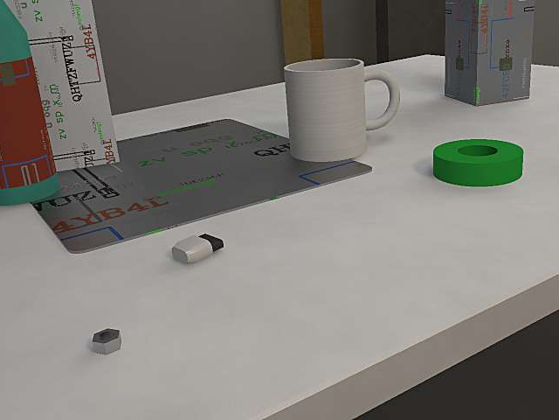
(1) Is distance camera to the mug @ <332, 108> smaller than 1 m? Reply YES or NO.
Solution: YES
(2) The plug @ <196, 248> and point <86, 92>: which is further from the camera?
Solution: point <86, 92>
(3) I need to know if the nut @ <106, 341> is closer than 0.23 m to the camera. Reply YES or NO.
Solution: NO
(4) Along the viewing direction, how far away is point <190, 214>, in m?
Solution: 0.496 m
